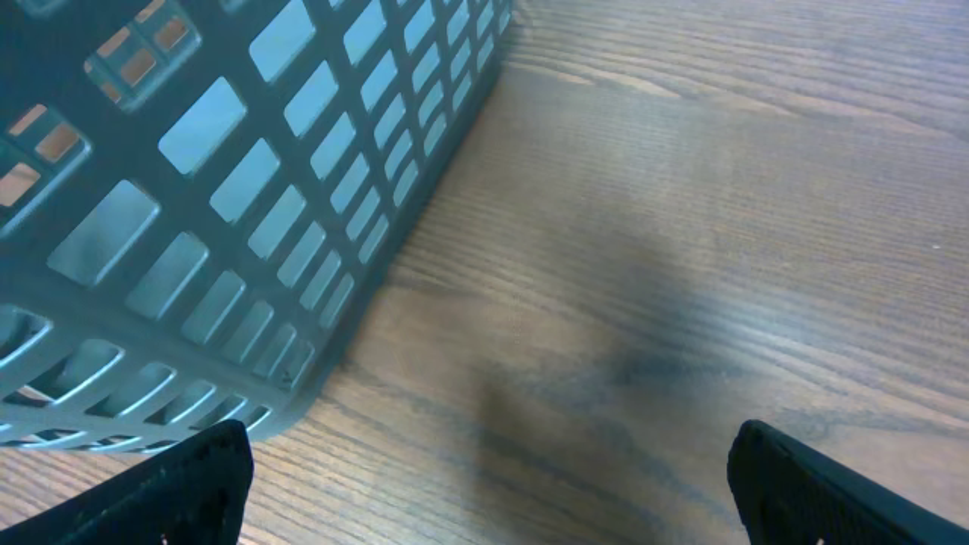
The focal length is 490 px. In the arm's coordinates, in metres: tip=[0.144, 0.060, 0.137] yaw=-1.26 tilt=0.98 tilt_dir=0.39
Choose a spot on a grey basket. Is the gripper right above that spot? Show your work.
Grey basket: pixel (236, 129)
Spot straight below the gripper: (520, 508)
Offset right in the image ≈ -0.069 m
Offset up in the image ≈ 0.083 m
Image right, in the arm's axes = (cos(yaw), sin(yaw)) = (cos(-1.26), sin(-1.26)) = (0.306, -0.952)
Image up, in the arm's axes = (-sin(yaw), cos(yaw)) = (0.952, 0.306)
Move = offset right × image right + offset up × image up = -0.069 × (0.306, -0.952) + 0.083 × (0.952, 0.306) = (0.058, 0.091) m
Target = tip + move = (0.144, 0.060) + (0.058, 0.091) = (0.202, 0.151) m
Length of the move = √(0.058² + 0.091²) = 0.108 m
Lined up (within 0.02 m)? 0.108 ≥ 0.02, so no
